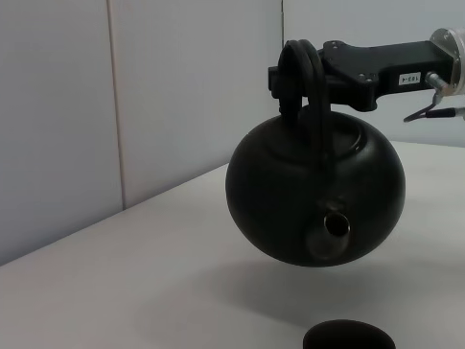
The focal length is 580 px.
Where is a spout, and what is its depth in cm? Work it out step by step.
Pixel: (328, 238)
Edges: (311, 254), (348, 221)
Size in pixels = √((348 - 311)² + (254 - 221)²) = 50 px
Actual size ≈ 3.2 cm
Distance from the camera = focal length × actual size / size in pixels = 580 × 3.2 / 50 = 37.1 cm
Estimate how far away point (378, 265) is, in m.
0.491
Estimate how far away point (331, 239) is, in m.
0.359
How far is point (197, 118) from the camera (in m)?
0.764
